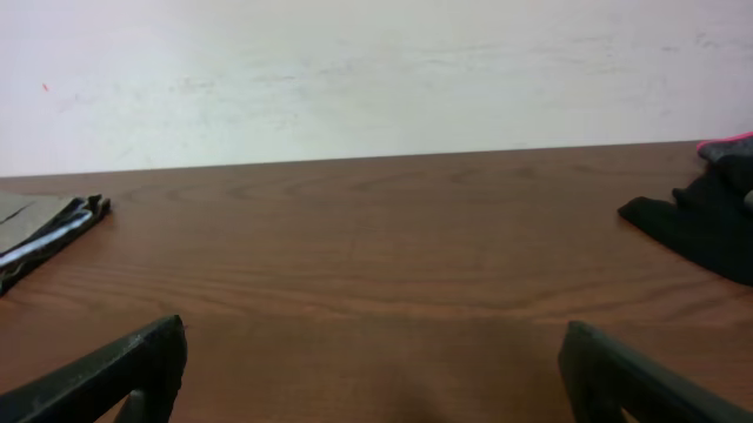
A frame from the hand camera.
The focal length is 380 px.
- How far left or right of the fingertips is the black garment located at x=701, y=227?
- Right by 30.9 cm.
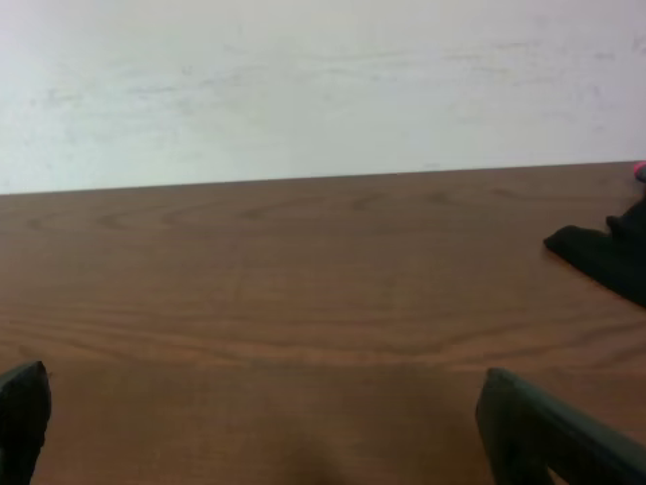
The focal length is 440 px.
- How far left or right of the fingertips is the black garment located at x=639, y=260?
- Right by 30.9 cm.
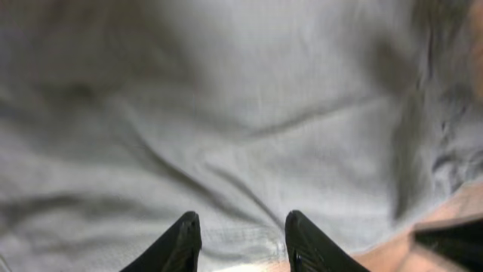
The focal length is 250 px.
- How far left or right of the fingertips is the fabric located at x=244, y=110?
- Right by 0.1 cm.
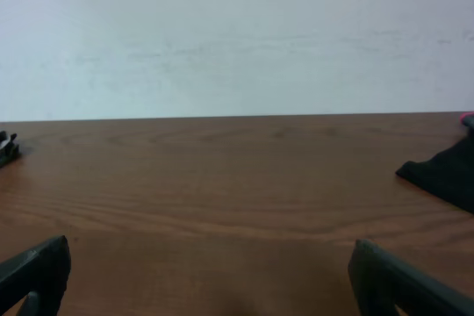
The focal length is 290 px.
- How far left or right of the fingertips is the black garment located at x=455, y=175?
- Right by 31.3 cm.
